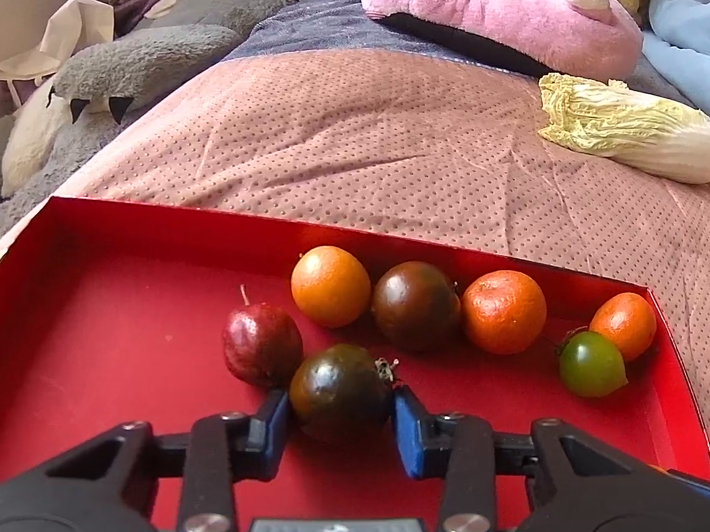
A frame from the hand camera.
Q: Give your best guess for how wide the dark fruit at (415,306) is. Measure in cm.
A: 3.6 cm
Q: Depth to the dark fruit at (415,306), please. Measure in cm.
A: 18.1 cm
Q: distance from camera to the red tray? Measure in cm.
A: 18.3 cm
